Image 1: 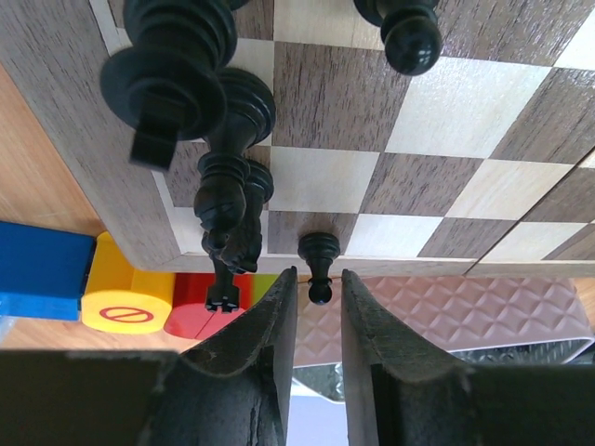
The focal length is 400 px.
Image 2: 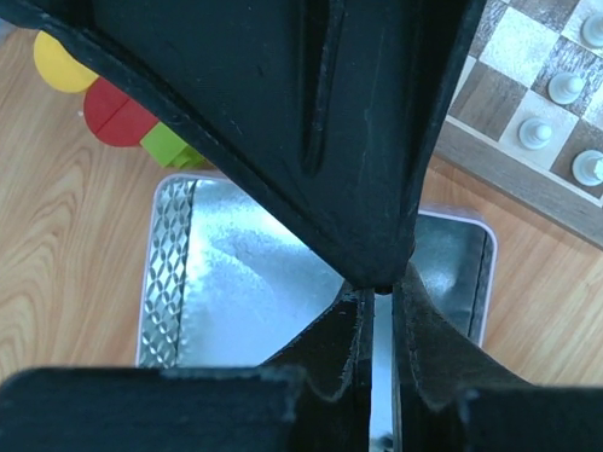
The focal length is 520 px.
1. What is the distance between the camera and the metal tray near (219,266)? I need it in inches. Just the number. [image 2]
12.6
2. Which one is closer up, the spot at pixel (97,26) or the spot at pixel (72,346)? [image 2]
spot at pixel (97,26)
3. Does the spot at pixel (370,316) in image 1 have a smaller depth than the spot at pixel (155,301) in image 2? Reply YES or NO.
YES
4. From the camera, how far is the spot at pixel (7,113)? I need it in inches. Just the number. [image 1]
5.1
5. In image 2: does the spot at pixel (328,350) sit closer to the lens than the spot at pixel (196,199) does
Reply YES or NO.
YES
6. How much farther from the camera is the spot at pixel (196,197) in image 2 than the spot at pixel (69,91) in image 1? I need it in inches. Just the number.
9.0
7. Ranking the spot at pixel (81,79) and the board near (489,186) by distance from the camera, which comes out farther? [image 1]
board near (489,186)
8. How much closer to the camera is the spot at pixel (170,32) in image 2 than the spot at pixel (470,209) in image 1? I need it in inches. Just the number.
2.0
